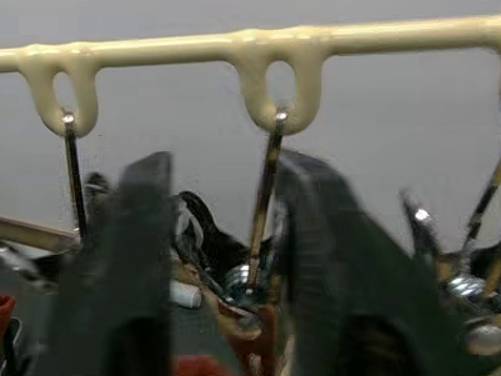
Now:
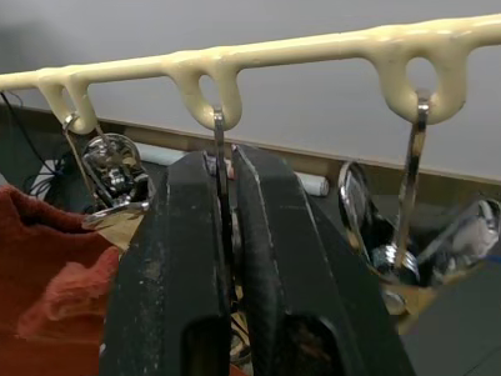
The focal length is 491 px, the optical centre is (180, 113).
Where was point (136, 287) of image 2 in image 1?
on the gripper
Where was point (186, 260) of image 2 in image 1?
on the gripper
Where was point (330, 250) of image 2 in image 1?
on the gripper
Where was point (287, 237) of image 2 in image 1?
on the gripper
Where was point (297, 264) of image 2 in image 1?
on the gripper
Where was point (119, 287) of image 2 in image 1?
on the gripper
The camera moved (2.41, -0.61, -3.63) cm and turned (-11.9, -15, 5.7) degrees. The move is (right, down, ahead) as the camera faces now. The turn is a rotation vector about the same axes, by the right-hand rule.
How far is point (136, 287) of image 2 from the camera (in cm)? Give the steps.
Match in image 1: it moves with the camera, so can't triangulate
Depth ~ 6.4 cm
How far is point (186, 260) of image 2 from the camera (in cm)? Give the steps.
Match in image 1: it moves with the camera, so can't triangulate
Depth ~ 6.5 cm
